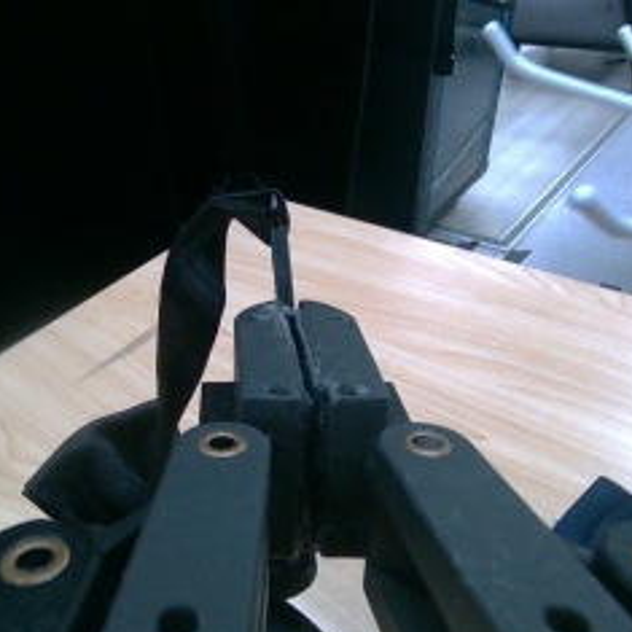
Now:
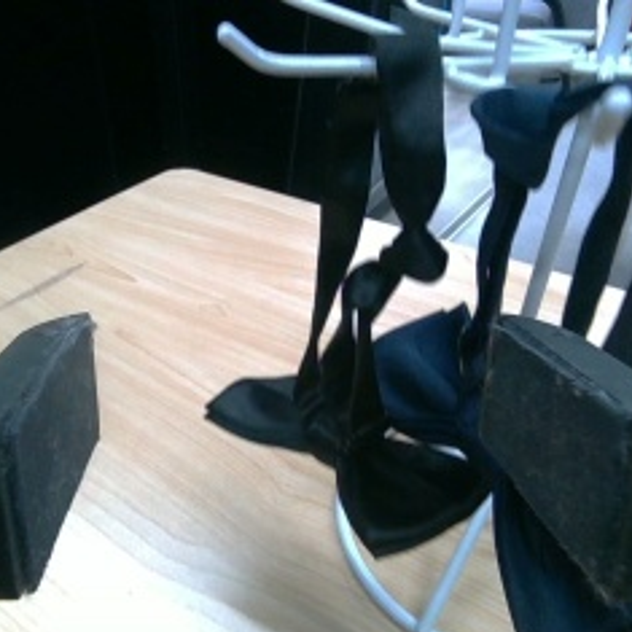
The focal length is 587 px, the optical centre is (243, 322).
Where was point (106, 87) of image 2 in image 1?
[162, 97]
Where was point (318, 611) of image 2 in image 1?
out of view
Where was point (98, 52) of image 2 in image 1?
[154, 62]
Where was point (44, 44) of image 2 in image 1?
[101, 58]
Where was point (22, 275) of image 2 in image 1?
[111, 331]
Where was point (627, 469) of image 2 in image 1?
on the gripper
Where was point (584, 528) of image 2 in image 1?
on the gripper
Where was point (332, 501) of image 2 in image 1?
out of view
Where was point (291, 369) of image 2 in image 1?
hidden
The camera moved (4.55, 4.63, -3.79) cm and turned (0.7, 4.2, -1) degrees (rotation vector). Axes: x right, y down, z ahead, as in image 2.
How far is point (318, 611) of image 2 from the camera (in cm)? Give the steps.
Same point in image 1: out of view, so can't triangulate
Estimated depth ≈ 24.0 cm
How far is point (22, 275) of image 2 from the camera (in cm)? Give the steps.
Same point in image 1: (111, 331)
Lens distortion: small
Corrected for the turn = (111, 331) rotated by (-0.7, -4.2, 1) degrees = (65, 336)
Shift in y = 336 - 275 = 61 px
Pixels from centre = 336 - 322 = 14 px
Depth = (focal length × move down - pixels from centre × move ahead) / shift = (587 × 4.63 - 14 × (-3.79)) / 61 = (2717.81 - (-53.06)) / 61 = 2770.87 / 61 = 45.4 cm
